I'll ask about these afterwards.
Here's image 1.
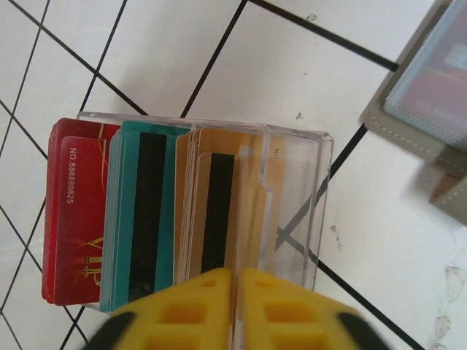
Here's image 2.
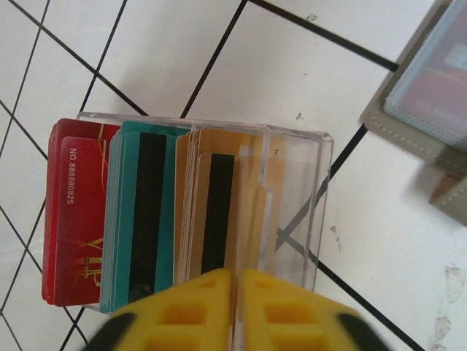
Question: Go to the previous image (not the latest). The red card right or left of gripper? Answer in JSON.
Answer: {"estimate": "left"}

